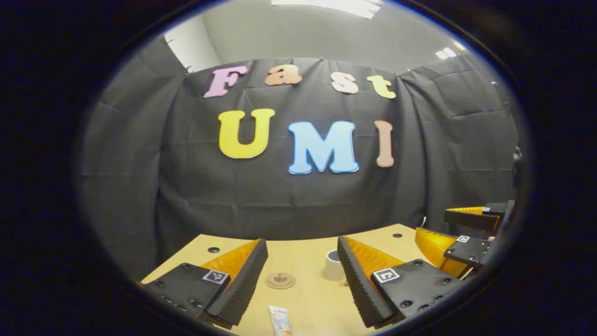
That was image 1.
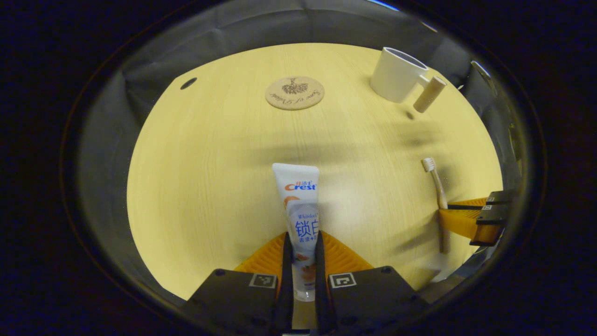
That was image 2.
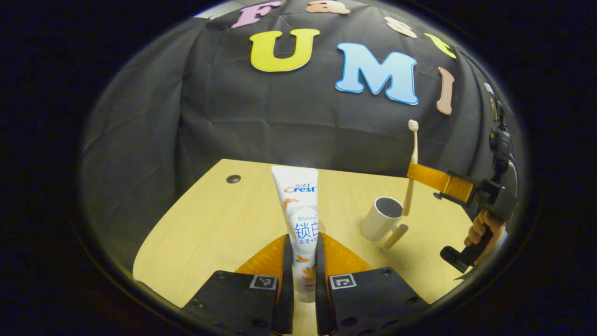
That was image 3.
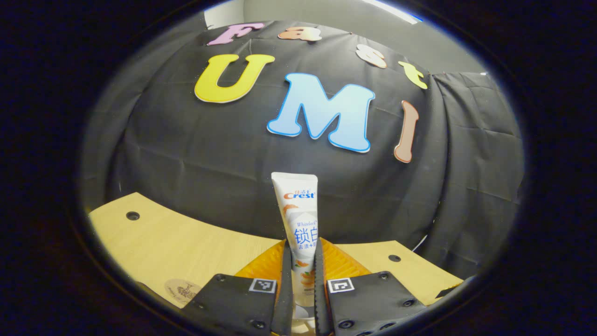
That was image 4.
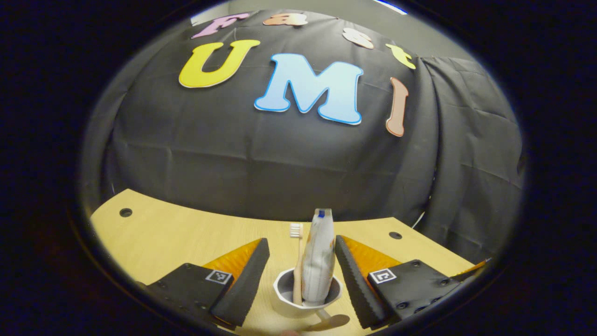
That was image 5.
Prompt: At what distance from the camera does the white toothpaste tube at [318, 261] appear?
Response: ~11 cm.

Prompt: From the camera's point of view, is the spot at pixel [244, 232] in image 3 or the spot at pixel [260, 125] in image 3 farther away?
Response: The spot at pixel [260, 125] in image 3.

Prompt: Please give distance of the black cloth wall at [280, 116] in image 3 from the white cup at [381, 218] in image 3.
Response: ~65 cm.

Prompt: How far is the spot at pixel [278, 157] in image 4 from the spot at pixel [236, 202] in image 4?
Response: ~26 cm.

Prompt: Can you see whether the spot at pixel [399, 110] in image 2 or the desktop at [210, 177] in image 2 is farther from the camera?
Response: The spot at pixel [399, 110] in image 2.

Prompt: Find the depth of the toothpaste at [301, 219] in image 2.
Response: ~11 cm.

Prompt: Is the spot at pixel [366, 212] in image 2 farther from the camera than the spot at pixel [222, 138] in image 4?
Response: No.

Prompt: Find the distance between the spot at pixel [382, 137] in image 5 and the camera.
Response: ~58 cm.

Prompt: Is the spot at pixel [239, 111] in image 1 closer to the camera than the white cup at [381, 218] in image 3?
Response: No.

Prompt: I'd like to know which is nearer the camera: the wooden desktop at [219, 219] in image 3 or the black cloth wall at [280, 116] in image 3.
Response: The wooden desktop.

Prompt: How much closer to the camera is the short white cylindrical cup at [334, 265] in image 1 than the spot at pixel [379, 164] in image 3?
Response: 35 cm.

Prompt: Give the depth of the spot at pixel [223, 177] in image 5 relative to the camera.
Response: ~51 cm.

